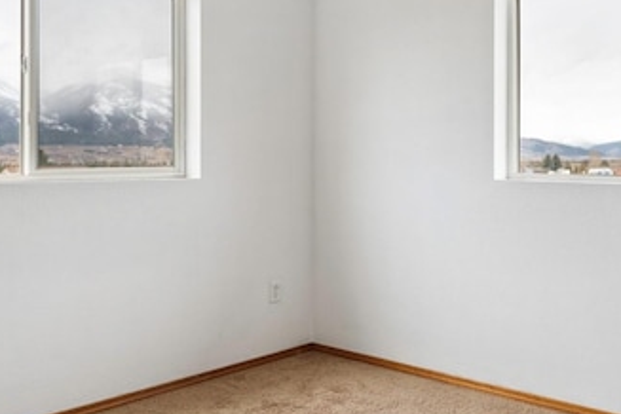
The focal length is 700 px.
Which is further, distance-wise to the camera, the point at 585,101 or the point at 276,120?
the point at 276,120

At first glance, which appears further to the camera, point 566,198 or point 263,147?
point 263,147

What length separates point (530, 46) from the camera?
342cm

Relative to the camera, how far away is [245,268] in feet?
13.5

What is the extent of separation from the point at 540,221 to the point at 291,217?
1602mm

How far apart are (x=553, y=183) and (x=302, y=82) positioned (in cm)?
176

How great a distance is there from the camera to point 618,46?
3056 millimetres

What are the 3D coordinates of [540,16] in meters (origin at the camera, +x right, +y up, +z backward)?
(1.15, 0.96, -3.37)

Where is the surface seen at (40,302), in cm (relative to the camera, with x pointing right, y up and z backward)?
(-115, -41, -335)

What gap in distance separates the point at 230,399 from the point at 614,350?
1.85 meters

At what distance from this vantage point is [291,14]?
14.0ft

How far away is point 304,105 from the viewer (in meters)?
4.35

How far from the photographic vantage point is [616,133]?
310cm

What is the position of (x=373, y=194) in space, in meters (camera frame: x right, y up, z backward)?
(0.37, 0.07, -4.06)

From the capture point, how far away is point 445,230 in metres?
3.70

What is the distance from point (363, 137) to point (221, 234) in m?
0.96

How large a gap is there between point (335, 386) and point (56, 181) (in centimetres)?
167

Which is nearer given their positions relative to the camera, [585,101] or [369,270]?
[585,101]

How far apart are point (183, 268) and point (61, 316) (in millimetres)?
640

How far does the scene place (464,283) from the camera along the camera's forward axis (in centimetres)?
362

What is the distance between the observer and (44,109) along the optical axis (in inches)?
135
